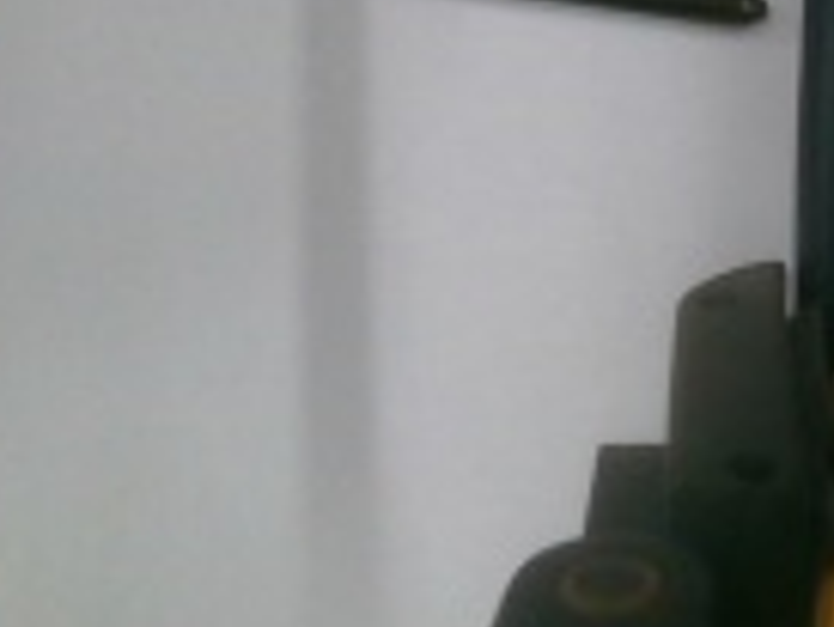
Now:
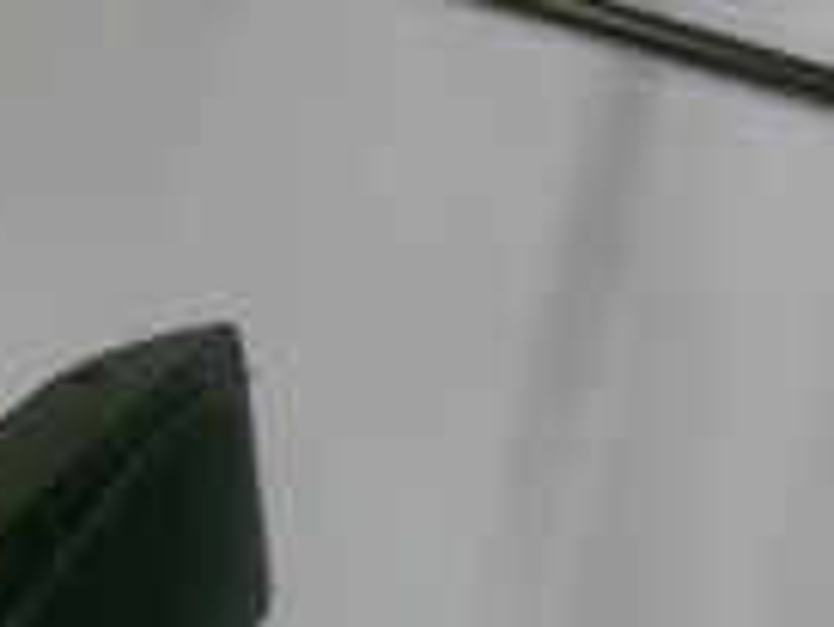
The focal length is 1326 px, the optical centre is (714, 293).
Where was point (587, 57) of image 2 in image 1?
out of view
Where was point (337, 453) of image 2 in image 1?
out of view
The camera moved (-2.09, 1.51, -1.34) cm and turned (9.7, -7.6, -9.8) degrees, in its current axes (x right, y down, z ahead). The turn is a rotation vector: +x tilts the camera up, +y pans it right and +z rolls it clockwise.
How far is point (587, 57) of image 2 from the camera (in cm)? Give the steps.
In image 1: out of view, so can't triangulate
Depth by eye ≈ 20.4 cm
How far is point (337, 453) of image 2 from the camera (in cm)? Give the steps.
In image 1: out of view, so can't triangulate
Depth by eye ≈ 18.8 cm
